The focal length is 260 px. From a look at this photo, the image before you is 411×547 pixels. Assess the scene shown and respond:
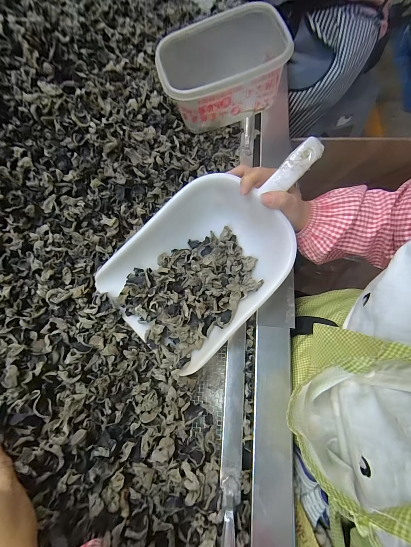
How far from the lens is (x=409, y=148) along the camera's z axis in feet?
2.263

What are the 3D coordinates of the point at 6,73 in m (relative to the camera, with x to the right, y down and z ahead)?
(-0.258, -0.258, 0.340)

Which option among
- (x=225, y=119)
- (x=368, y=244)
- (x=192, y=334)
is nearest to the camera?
(x=192, y=334)

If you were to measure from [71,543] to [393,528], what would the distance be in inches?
10.20

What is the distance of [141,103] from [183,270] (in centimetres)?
29.8

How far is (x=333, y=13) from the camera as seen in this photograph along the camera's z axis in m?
0.633

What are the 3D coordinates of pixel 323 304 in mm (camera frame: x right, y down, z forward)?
(187, 51, 407)

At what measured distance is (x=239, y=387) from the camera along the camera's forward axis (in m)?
0.325

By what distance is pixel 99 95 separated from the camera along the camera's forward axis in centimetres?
38.9

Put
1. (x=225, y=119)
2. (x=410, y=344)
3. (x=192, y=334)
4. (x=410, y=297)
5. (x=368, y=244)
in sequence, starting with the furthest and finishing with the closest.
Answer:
(x=225, y=119) → (x=368, y=244) → (x=192, y=334) → (x=410, y=297) → (x=410, y=344)

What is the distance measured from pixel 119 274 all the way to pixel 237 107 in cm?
35.6

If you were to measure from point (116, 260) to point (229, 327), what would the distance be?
0.178 meters

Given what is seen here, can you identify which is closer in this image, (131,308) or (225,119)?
(131,308)

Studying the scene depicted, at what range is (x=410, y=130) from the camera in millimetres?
1492

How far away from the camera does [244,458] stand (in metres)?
0.294

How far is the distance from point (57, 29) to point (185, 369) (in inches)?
20.12

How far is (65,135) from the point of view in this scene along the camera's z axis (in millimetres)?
368

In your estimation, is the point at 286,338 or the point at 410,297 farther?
the point at 286,338

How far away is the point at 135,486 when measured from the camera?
0.273 metres

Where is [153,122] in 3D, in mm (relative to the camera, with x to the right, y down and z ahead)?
(-87, -251, 438)

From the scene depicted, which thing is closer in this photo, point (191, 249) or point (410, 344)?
point (410, 344)

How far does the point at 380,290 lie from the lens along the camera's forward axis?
24.3cm

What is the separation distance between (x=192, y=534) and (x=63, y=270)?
0.351 metres
